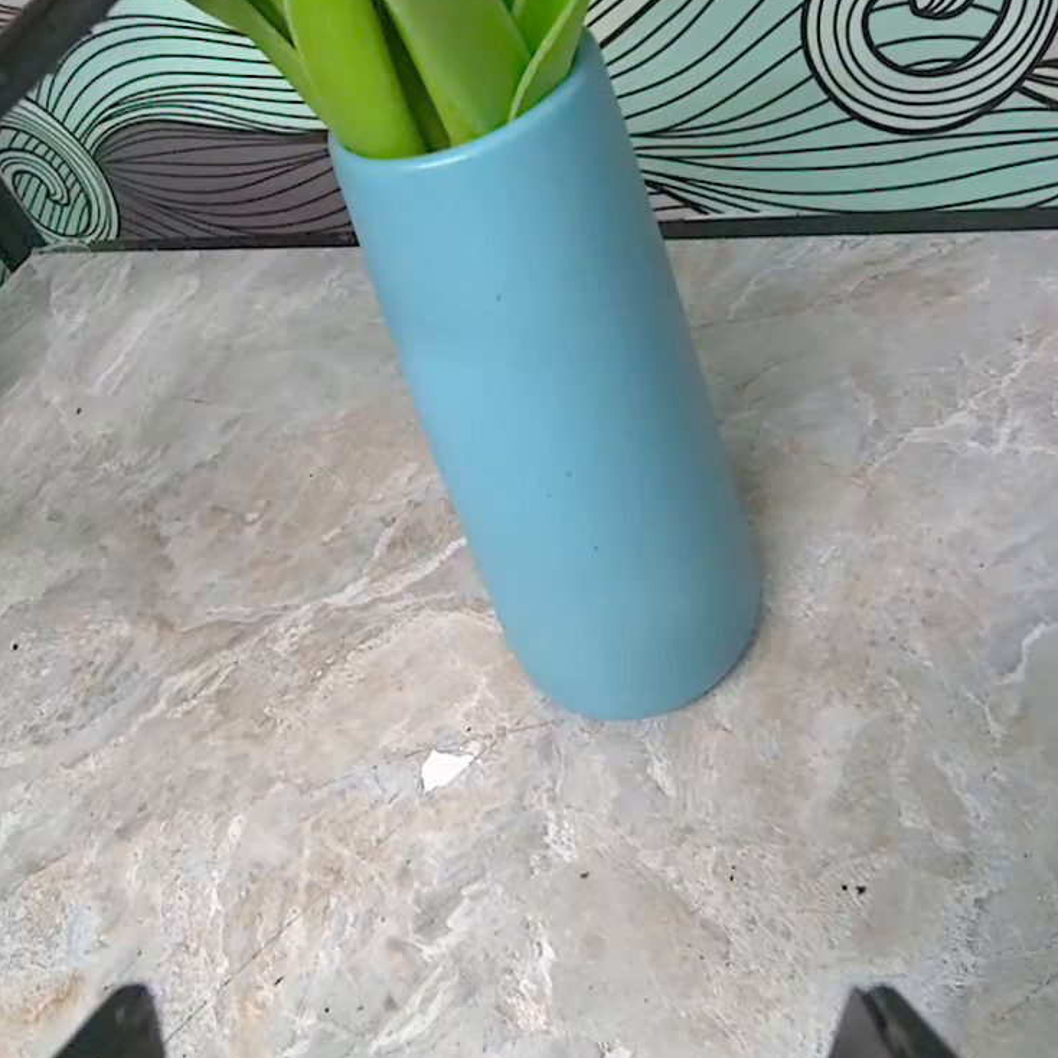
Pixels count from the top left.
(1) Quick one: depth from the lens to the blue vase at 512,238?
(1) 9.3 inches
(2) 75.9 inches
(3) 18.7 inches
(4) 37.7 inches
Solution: (1) 9.3 inches
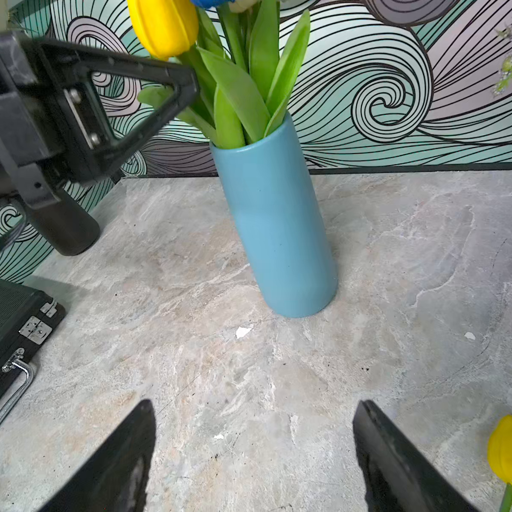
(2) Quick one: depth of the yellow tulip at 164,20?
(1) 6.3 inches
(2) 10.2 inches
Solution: (1) 6.3 inches
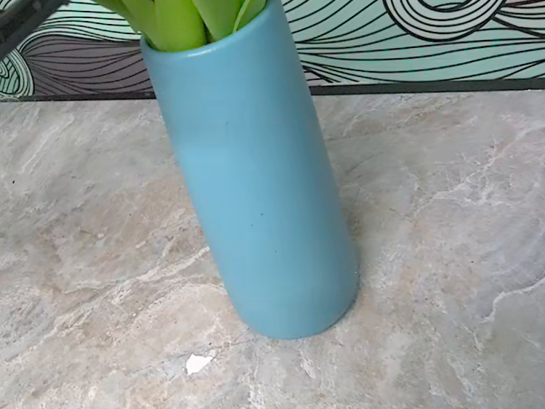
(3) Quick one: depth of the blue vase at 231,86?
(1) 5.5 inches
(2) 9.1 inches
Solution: (2) 9.1 inches
